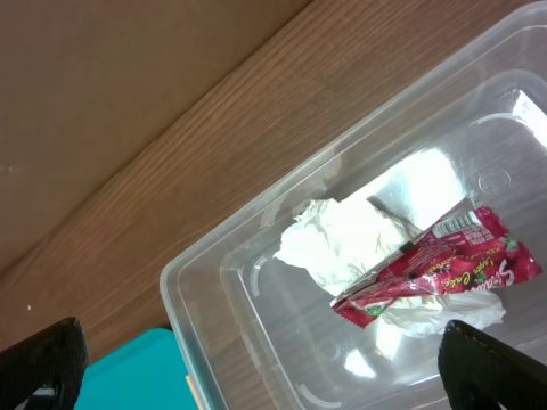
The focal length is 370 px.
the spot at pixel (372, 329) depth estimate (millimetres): 320
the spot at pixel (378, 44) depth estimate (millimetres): 336
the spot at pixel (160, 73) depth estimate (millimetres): 361
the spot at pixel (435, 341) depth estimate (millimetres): 298
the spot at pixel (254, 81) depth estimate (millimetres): 393
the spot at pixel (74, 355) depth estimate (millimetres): 88
